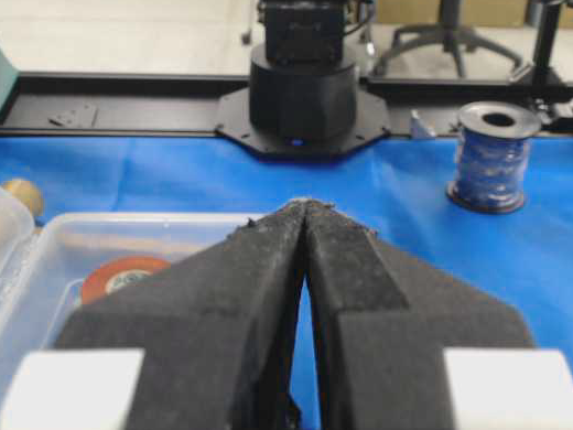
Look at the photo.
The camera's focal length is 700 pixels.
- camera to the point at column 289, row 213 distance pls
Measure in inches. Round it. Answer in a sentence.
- That's 6 inches.
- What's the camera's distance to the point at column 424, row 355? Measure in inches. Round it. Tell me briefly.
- 3 inches.
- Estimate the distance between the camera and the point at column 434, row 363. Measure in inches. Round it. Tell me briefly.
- 3 inches, roughly.
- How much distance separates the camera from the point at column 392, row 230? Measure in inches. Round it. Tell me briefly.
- 27 inches from the camera.
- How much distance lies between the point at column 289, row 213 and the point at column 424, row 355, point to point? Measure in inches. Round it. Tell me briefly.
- Just about 3 inches.
